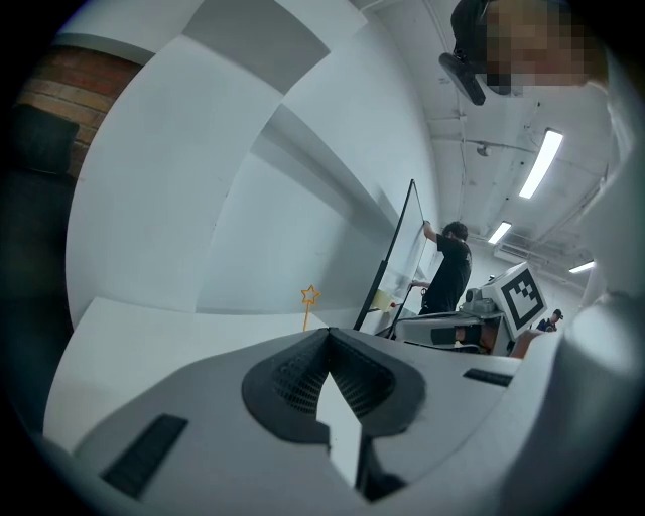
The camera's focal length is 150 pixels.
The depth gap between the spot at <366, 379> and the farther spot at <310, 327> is 20 in.
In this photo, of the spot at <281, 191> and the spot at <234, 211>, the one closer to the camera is the spot at <234, 211>.
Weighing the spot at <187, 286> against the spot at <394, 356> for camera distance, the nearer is the spot at <394, 356>.
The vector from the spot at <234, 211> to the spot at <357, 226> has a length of 32 in.
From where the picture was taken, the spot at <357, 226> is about 43 in away.
